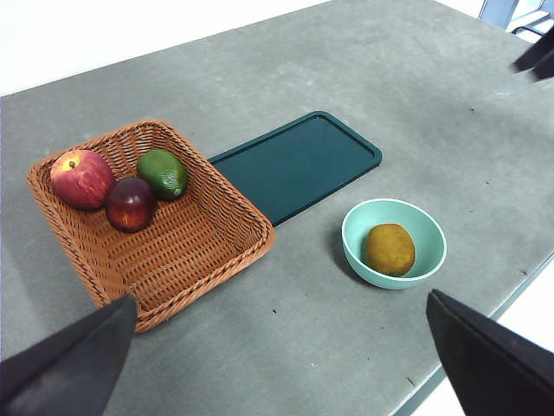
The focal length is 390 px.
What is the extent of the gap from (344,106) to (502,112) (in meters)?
0.296

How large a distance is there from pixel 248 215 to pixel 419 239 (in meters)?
0.214

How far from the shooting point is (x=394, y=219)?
1.665ft

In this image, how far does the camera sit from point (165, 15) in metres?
0.804

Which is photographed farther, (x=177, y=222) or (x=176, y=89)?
(x=176, y=89)

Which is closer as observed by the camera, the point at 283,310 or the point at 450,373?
the point at 450,373

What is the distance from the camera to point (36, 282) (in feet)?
1.517

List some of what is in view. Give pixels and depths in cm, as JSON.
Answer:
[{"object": "green fruit", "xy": [163, 172], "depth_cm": 50.6}, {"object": "dark flat plate", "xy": [299, 165], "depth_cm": 61.6}, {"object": "brown wicker basket", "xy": [199, 234], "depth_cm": 50.8}, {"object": "bowl", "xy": [354, 226], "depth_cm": 49.6}, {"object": "dark red fruit", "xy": [131, 203], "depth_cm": 46.9}, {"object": "red apple", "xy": [81, 178], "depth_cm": 47.6}]

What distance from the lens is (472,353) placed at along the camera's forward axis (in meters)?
0.096

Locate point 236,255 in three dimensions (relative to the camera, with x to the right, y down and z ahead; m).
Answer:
(-0.058, 0.058, 0.487)

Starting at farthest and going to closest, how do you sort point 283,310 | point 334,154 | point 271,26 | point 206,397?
point 271,26
point 334,154
point 283,310
point 206,397

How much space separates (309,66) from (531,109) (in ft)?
1.428

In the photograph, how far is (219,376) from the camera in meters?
0.400

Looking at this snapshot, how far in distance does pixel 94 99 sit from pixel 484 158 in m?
0.681

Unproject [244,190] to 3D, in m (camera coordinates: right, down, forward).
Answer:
(-0.057, -0.027, 0.574)

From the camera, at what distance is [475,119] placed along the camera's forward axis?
72.1 centimetres

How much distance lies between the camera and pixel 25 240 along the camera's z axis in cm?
50.2

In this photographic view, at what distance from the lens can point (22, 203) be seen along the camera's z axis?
0.543m
